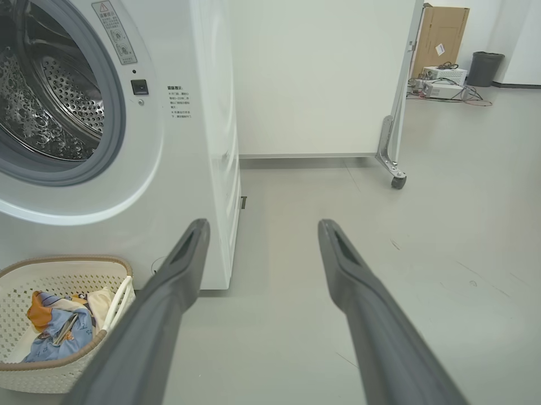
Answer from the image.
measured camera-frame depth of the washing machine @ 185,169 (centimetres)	45
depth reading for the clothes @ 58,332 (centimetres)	43
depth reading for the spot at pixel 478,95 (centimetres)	232
